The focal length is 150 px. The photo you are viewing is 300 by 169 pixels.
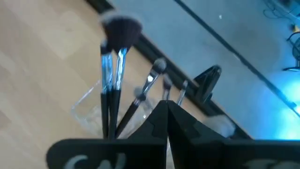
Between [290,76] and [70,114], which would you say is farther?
[290,76]

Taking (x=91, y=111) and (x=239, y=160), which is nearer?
(x=239, y=160)

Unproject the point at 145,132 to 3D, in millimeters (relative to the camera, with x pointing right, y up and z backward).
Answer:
(-1, -20, -62)

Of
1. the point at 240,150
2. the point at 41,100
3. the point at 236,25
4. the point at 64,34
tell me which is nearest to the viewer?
the point at 240,150

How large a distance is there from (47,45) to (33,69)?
0.041 m

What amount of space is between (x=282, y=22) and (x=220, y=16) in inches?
44.12

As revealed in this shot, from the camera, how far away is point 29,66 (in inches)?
8.07

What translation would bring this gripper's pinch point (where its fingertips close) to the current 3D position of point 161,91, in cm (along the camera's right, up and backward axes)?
(1.0, 0.7, -13.8)

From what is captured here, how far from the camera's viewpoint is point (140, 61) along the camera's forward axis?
0.255 meters

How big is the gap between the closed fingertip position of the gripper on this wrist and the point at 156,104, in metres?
0.130

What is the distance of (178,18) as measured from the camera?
1.564 meters

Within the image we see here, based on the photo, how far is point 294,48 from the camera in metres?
2.006

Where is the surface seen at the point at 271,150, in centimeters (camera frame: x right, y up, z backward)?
(2.8, -1.5, -3.4)

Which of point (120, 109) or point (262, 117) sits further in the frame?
point (262, 117)

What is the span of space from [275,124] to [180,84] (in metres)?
1.855

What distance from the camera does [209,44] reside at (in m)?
1.590

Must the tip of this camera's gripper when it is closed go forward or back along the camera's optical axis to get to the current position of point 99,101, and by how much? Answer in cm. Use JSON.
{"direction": "forward", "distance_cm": 10.7}

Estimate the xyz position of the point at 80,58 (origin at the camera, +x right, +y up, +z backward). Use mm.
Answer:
(-102, 38, -228)

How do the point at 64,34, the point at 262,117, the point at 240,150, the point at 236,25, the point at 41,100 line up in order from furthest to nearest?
the point at 236,25, the point at 262,117, the point at 64,34, the point at 41,100, the point at 240,150

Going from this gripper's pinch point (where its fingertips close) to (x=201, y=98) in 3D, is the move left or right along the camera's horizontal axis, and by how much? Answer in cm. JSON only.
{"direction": "right", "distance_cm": 7.4}

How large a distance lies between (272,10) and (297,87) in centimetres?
116.9

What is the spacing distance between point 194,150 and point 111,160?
0.033 metres

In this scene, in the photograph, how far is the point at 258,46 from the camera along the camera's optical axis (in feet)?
5.998

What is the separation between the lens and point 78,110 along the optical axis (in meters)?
0.205

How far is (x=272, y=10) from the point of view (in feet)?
7.151

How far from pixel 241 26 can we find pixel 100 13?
82.23 inches

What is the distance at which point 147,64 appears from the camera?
25.7 cm
